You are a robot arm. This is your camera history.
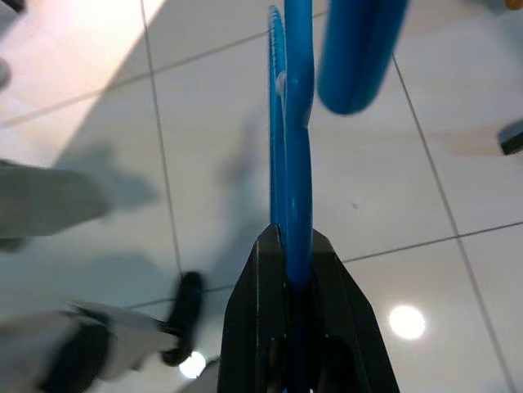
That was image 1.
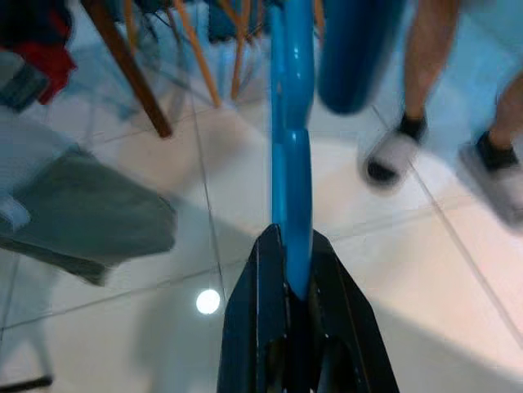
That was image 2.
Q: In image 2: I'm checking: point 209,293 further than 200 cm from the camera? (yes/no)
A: no
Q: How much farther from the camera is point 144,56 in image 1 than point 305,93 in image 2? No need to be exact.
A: 81 cm
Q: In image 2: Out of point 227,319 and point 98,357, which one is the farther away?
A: point 98,357
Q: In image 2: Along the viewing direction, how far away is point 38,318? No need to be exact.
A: 86 cm
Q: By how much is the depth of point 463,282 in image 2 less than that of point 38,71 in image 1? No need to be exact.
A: 22 cm
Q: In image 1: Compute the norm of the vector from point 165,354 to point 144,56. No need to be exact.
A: 74 cm
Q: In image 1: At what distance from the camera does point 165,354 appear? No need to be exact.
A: 69 cm
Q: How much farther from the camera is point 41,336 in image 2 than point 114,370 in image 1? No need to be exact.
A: 42 cm
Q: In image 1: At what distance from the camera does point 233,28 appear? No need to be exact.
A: 84 cm
